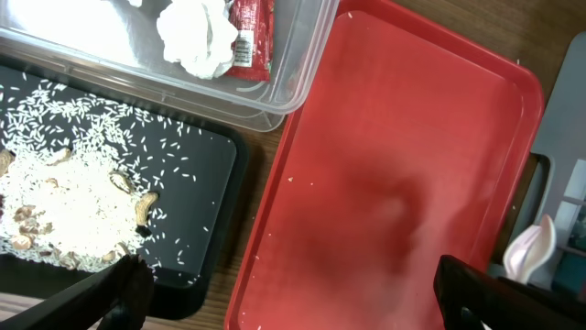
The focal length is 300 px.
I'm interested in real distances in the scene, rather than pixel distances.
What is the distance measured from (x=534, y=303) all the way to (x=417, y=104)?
1.015ft

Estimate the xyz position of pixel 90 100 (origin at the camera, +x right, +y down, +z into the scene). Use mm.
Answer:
(-187, -60, 271)

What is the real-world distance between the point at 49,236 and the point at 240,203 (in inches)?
7.01

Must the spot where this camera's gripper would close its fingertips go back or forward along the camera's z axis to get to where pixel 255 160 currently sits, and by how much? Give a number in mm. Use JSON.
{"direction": "forward", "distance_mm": 215}

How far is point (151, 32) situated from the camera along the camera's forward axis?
27.3 cm

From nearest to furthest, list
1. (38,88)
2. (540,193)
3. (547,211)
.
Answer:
(38,88), (547,211), (540,193)

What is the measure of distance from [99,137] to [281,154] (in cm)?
17.2

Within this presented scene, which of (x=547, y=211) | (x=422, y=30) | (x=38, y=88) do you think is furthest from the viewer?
(x=547, y=211)

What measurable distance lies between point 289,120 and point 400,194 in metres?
0.160

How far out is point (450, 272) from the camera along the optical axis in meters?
0.086

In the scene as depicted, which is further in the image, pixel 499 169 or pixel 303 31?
pixel 499 169

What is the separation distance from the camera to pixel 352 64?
319 mm

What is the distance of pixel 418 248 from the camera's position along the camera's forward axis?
364mm

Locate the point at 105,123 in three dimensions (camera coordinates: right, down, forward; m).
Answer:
(-0.176, -0.040, 0.276)

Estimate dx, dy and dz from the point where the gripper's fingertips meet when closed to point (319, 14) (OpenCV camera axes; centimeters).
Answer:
(1.9, -14.2, 11.6)

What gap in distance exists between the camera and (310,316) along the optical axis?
34.4 cm

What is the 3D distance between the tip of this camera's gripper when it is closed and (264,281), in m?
0.252

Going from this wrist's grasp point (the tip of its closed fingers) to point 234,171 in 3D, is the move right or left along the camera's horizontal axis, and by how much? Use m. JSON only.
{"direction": "left", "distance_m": 0.059}

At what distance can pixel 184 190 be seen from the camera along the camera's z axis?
0.298 meters

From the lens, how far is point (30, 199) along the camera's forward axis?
10.56 inches

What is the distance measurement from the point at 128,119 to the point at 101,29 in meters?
0.082

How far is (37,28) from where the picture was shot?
25.6 cm

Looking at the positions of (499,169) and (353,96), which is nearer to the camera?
(353,96)

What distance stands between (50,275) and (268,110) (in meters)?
0.265

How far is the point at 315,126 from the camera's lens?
31.8 cm

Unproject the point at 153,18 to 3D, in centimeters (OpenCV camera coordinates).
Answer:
(-13.0, -13.6, 27.2)

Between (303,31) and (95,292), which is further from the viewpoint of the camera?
(303,31)
